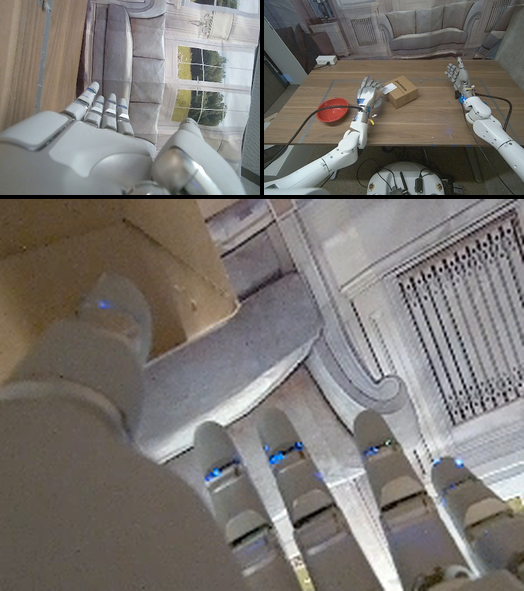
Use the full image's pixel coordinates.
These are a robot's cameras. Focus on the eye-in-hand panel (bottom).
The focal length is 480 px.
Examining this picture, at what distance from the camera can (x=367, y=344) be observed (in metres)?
0.615

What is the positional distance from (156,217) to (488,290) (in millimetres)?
488

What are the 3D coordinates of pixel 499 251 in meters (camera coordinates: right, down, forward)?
(0.273, -0.147, 0.563)

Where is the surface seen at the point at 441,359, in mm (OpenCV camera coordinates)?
(225, -38, 598)

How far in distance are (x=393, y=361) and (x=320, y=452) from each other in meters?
0.150

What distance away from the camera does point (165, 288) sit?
0.194 metres

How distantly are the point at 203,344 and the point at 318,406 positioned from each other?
0.550ft

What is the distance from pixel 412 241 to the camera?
58.1 cm

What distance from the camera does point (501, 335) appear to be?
0.578 metres

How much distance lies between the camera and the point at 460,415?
0.607 m

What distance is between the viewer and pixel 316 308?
61.7 cm

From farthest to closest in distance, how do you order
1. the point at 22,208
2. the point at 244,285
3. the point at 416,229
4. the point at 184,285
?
the point at 244,285 → the point at 416,229 → the point at 184,285 → the point at 22,208

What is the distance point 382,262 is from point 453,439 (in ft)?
0.734

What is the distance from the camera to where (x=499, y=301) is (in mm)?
571

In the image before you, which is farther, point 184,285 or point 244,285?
point 244,285

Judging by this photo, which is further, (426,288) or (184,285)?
(426,288)

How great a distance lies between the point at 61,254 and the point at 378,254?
0.482m

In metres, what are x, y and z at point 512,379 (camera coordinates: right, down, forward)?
(0.310, -0.017, 0.583)

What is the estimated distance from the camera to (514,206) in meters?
0.551

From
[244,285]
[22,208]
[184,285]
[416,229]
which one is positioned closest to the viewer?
[22,208]

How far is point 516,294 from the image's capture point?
566 mm

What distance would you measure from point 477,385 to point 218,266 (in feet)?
1.575
